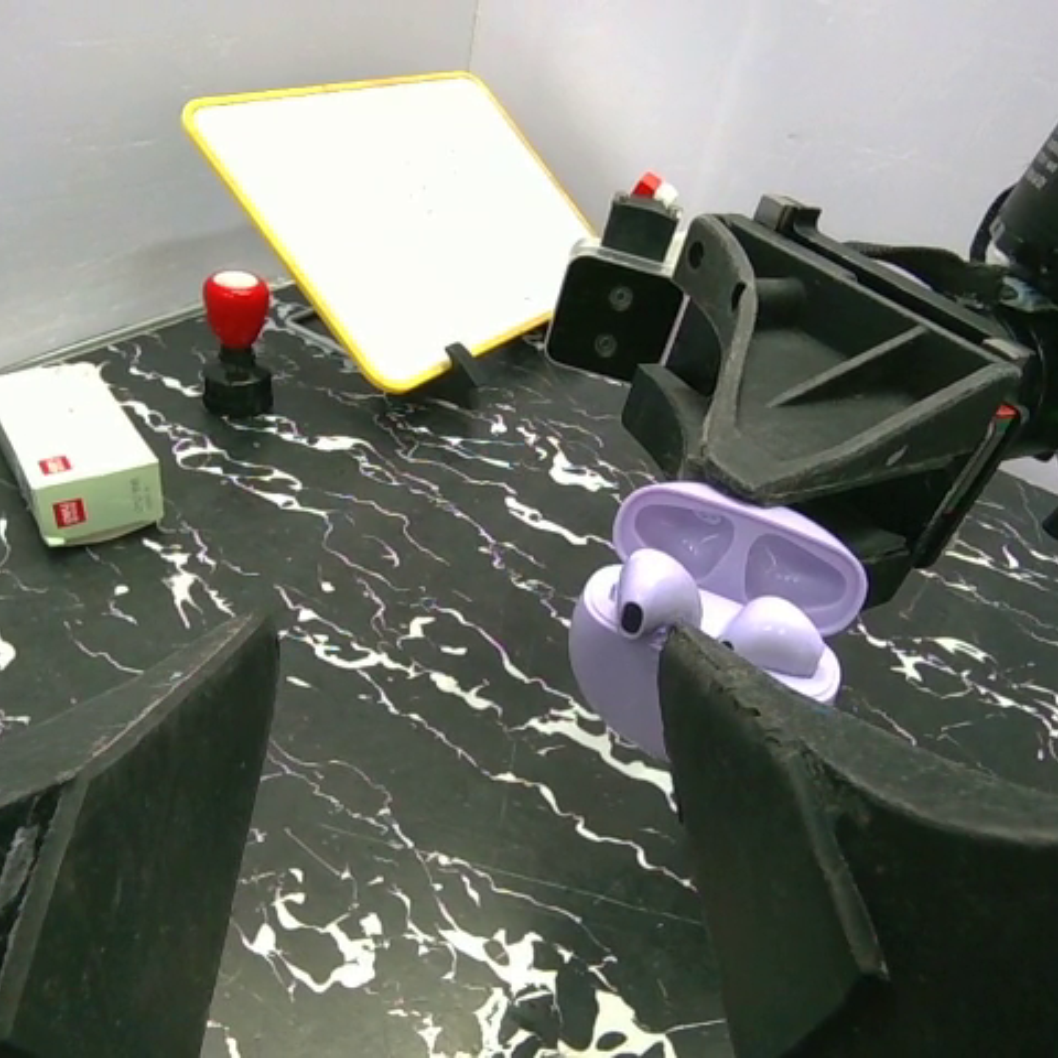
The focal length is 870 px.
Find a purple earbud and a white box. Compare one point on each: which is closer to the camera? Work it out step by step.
Purple earbud: at (657, 594), depth ≈ 15.2 cm
White box: at (84, 468), depth ≈ 38.4 cm
Comparison: 15.2 < 38.4
Answer: purple earbud
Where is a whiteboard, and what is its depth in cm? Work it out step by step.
Pixel: (404, 199)
Opposite edges: (322, 86), (505, 340)
Size in the image = √((505 − 322)² + (340 − 86)²) = 313 px
Physical size ≈ 20.9 cm
Distance = focal length × physical size / size in the image = 870 × 20.9 / 313 = 58.1 cm
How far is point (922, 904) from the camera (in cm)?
6.1
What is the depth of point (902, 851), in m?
0.064
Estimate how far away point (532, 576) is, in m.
0.430
